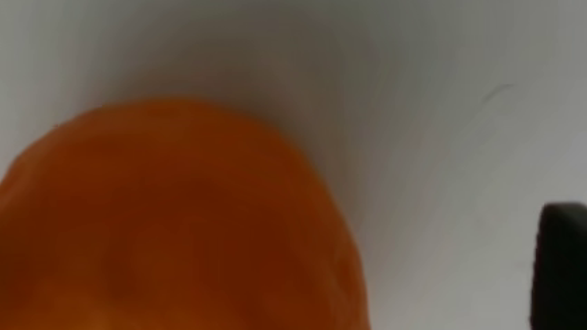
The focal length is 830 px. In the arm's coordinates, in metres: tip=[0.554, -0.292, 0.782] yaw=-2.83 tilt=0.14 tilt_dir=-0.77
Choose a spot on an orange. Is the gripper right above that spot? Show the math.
Orange: pixel (155, 246)
Spot straight below the gripper: (220, 258)
Error right in the image: about -0.009 m
Error up in the image: about 0.003 m
Image right, in the arm's axes = (cos(yaw), sin(yaw)) = (cos(-2.83), sin(-2.83)) = (-0.952, -0.307)
Image up, in the arm's axes = (-sin(yaw), cos(yaw)) = (0.307, -0.952)
Move = error right * image right + error up * image up = -0.009 * (-0.952, -0.307) + 0.003 * (0.307, -0.952) = (0.009, 0.000) m
Target = tip + move = (0.554, -0.292) + (0.009, 0.000) = (0.563, -0.292) m
Distance to move = sqrt(0.009^2 + 0.000^2) = 0.009 m
Lined up (within 0.02 m)? 0.009 < 0.02, so yes
